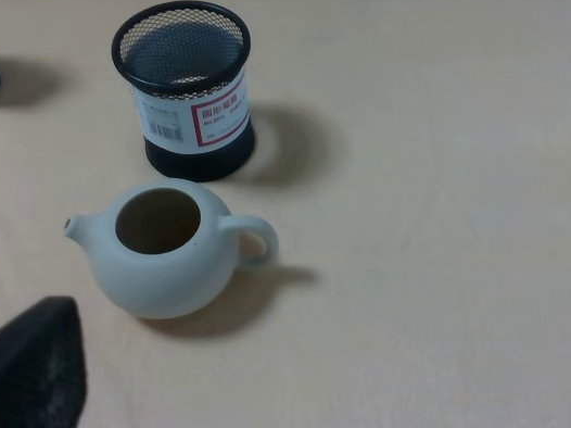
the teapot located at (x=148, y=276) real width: 8.4 cm
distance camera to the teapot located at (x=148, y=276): 36.9 cm
